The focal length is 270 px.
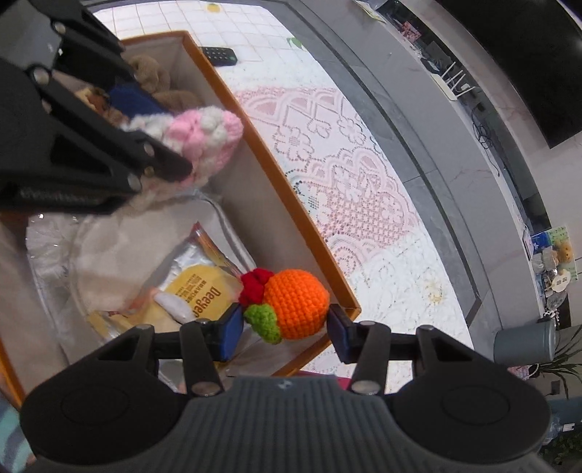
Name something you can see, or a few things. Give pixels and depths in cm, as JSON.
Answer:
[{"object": "orange crochet ball", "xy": [297, 304], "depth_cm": 12.6}]

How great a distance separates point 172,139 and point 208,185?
12.7 centimetres

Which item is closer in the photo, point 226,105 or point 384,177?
point 226,105

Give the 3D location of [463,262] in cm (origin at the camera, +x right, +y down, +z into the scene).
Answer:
(95.5, 9.2, 125.9)

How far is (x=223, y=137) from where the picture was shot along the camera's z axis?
0.526 feet

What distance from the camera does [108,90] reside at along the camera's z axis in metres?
0.11

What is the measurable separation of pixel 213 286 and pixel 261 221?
6.4 centimetres

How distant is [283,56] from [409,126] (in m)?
1.30

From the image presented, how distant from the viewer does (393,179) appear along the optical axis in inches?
17.62

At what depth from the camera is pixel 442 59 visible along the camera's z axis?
48.46 inches

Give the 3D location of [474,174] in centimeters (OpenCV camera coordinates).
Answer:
(104.8, -39.8, 122.9)

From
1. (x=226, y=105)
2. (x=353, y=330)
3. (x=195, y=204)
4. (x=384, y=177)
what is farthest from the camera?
(x=384, y=177)

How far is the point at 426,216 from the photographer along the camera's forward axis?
3.929 feet

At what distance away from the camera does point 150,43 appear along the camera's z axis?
179 millimetres

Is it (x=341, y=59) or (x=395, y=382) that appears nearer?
(x=395, y=382)

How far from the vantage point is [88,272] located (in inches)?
5.98

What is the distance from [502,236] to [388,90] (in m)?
1.12

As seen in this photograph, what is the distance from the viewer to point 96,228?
15.9cm
